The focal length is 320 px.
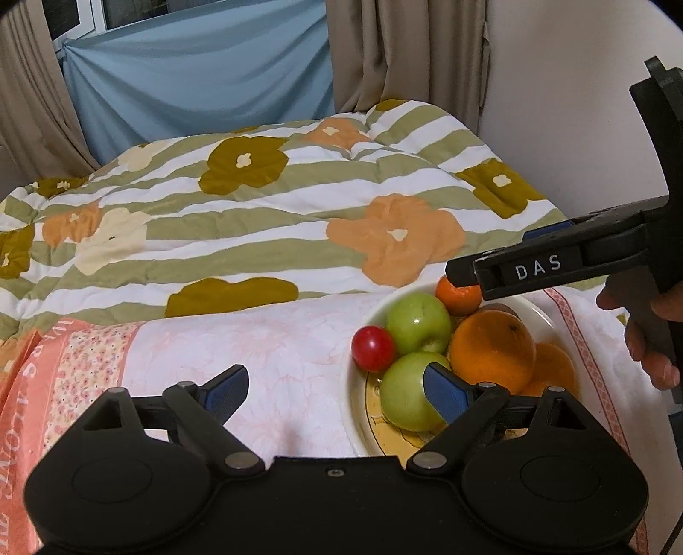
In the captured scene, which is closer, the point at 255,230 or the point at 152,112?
the point at 255,230

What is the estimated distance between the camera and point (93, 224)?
0.69 m

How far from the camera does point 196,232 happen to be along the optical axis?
0.66m

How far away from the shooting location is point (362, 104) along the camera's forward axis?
3.358 ft

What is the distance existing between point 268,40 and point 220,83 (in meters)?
0.27

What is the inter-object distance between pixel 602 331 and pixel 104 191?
1275 millimetres

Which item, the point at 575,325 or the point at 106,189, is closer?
the point at 575,325

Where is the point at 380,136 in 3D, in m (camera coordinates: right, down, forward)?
(0.145, -0.526, 0.948)

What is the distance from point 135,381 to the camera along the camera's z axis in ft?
0.81

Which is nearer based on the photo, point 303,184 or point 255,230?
point 255,230

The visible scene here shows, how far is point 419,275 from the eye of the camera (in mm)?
577

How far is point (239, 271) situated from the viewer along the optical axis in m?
0.59

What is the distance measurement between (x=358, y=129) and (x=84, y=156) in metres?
1.19

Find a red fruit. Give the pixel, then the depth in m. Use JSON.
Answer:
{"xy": [373, 348], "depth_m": 0.213}

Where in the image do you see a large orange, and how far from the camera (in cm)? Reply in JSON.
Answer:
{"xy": [492, 349], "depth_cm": 17.5}

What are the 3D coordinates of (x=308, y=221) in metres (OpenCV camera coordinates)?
(-0.057, -0.158, 0.657)

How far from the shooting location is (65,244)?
65.3 centimetres

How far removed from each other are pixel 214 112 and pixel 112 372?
1.26m

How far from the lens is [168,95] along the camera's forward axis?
3.308ft
